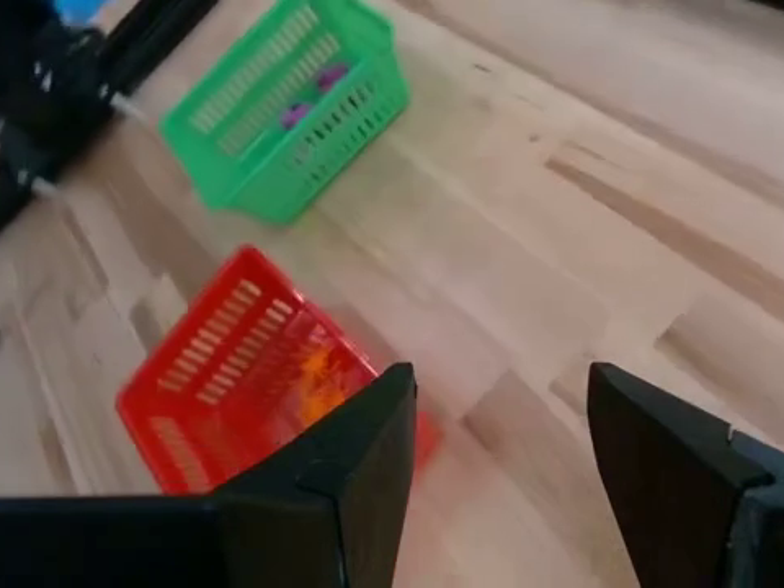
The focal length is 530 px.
**In the gripper's own frame, what's the up/down move from the current aim to the green basket at [262, 169]? Reply in plain English.**
According to the wrist camera, the green basket at [262, 169] sits relative to the claw's center line at 0.6 in up.

**Determine the left-right offset of the red basket at [255, 366] from the fingertips. Reply in plain English.**
The side offset from the fingertips to the red basket at [255, 366] works out to 5.3 in left.

**What is the distance between the camera and the green basket at [262, 169]? Reply in plain English.**
From where the picture was taken, the green basket at [262, 169] is about 12.4 in away.

**find the forward offset of the red basket at [255, 366] from the fingertips along the tool axis
Reply in plain English.**
Measured along the approach axis, the fingertips are short of the red basket at [255, 366] by 7.3 in.

**What's the left-right separation from the fingertips to the green basket at [262, 169]? Reply in plain English.**
With respect to the gripper tips, the lateral displacement of the green basket at [262, 169] is 5.1 in left.

